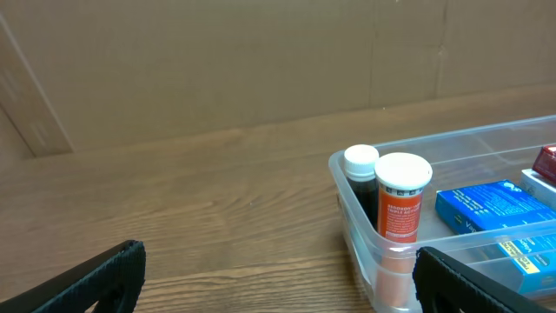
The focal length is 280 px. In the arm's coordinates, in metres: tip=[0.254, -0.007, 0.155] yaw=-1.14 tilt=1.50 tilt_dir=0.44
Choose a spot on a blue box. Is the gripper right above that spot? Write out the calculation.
Blue box: at (491, 207)
Where the gripper would land: below the picture
Offset right in the picture ≈ 0.193 m
Offset up in the picture ≈ 0.148 m
Picture right, in the arm's axes = (cos(yaw), sin(yaw)) = (cos(-1.14), sin(-1.14)) = (0.418, -0.909)
Picture up, in the arm's axes = (-sin(yaw), cos(yaw)) = (0.909, 0.418)
Move = offset right · picture right + offset up · picture up = 0.193 · (0.418, -0.909) + 0.148 · (0.909, 0.418) = (0.215, -0.114) m
New position = tip + move = (0.254, -0.007) + (0.215, -0.114) = (0.469, -0.121) m
Distance to move = √(0.215² + (-0.114)²) = 0.243 m
Lined up (within 0.02 m)? 0.243 ≥ 0.02, so no
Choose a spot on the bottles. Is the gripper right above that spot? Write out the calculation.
Bottles: at (402, 196)
Where the gripper would land: below the picture
Offset right in the picture ≈ 0.070 m
Offset up in the picture ≈ 0.069 m
Picture right, in the arm's axes = (cos(yaw), sin(yaw)) = (cos(-1.14), sin(-1.14)) = (0.418, -0.909)
Picture up, in the arm's axes = (-sin(yaw), cos(yaw)) = (0.909, 0.418)
Move = offset right · picture right + offset up · picture up = 0.070 · (0.418, -0.909) + 0.069 · (0.909, 0.418) = (0.092, -0.035) m
New position = tip + move = (0.254, -0.007) + (0.092, -0.035) = (0.346, -0.042) m
Distance to move = √(0.092² + (-0.035)²) = 0.098 m
Lined up (within 0.02 m)? 0.098 ≥ 0.02, so no
